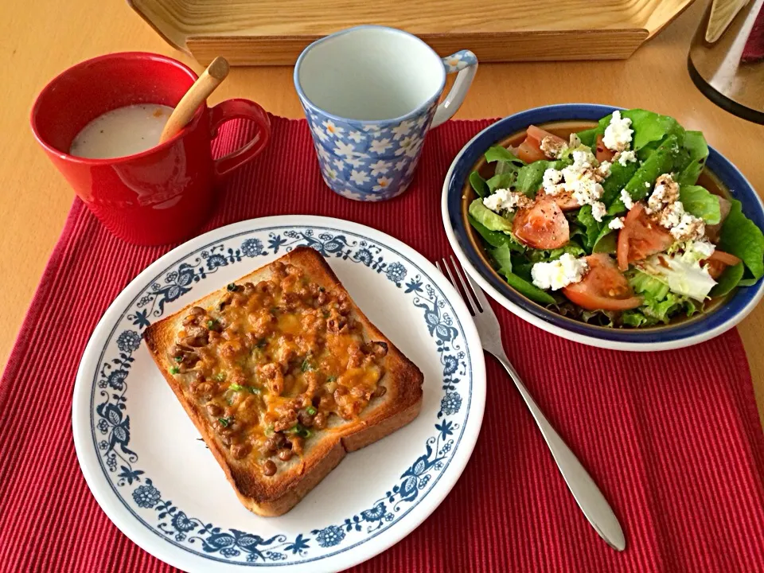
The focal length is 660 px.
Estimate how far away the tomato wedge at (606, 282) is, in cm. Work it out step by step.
Edges: (565, 297), (639, 297)
True span ≈ 4.2 cm
Apparent span = 639 - 565 = 74 px
Depth = focal length × true span / apparent span = 660 × 4.2 / 74 = 37.5 cm
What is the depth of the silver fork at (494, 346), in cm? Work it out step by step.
Edges: (446, 259), (620, 552)
True span ≈ 17.6 cm
Apparent span = √((620 - 446)² + (552 - 259)²) = 341 px
Depth = focal length × true span / apparent span = 660 × 17.6 / 341 = 34.1 cm
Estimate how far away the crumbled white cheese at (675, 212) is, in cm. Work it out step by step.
Edges: (658, 177), (699, 239)
True span ≈ 4.3 cm
Apparent span = √((699 - 658)² + (239 - 177)²) = 74 px
Depth = focal length × true span / apparent span = 660 × 4.3 / 74 = 38.4 cm
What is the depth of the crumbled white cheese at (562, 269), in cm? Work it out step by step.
Edges: (532, 281), (587, 262)
True span ≈ 3.3 cm
Apparent span = √((587 - 532)² + (281 - 262)²) = 58 px
Depth = focal length × true span / apparent span = 660 × 3.3 / 58 = 37.6 cm
